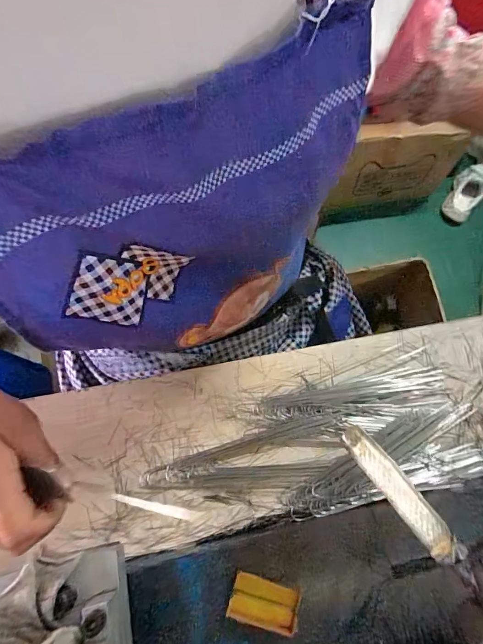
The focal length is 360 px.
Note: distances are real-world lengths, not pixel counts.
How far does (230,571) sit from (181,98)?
345 millimetres

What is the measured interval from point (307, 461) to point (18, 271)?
0.276 meters

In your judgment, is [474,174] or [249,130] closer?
[249,130]

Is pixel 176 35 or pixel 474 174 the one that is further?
pixel 474 174

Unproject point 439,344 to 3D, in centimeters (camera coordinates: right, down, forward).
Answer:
(21.7, 2.6, 37.2)

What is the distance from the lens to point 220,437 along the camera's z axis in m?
0.349

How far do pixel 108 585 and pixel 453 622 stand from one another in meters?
0.252

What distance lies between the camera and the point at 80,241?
0.200 metres

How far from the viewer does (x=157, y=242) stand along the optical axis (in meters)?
0.217

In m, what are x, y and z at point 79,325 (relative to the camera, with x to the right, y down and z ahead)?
(-0.099, 0.004, 0.234)

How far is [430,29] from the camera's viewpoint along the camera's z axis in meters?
0.341

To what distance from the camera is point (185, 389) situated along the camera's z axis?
1.205 ft

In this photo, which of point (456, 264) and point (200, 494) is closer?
point (200, 494)

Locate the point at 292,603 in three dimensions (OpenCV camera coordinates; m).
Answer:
(0.040, 0.215, 0.256)

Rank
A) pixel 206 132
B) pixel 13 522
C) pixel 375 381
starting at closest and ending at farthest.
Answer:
1. pixel 206 132
2. pixel 13 522
3. pixel 375 381

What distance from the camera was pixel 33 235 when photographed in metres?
0.189

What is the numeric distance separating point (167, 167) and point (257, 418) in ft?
0.802

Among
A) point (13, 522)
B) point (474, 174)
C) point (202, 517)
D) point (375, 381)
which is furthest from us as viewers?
point (474, 174)

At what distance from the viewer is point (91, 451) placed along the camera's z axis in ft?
1.144

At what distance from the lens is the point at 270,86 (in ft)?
0.591

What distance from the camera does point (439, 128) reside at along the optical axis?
0.788 meters

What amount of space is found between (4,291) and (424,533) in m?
0.266

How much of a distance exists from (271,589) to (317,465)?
0.109m
